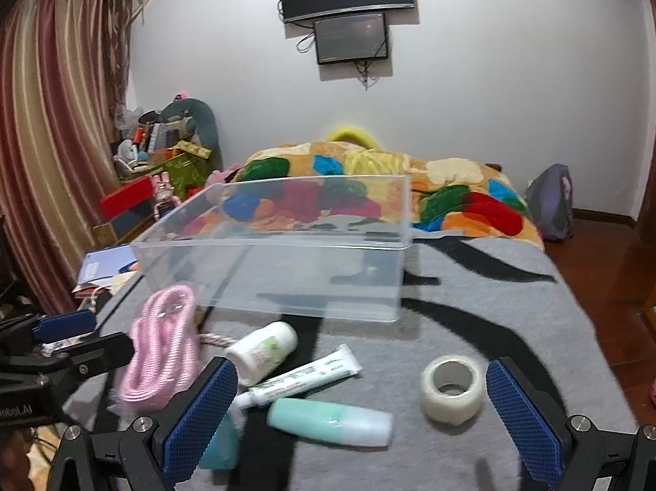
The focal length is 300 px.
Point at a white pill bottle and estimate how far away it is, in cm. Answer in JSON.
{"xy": [264, 350], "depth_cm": 17.7}
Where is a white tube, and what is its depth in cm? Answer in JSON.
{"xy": [305, 376], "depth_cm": 17.9}
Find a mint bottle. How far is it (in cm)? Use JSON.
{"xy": [329, 422], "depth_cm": 14.9}
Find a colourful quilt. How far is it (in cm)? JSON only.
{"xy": [375, 163], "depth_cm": 86.4}
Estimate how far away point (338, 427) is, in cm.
14.7
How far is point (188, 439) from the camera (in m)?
0.065
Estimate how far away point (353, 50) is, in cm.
122.8
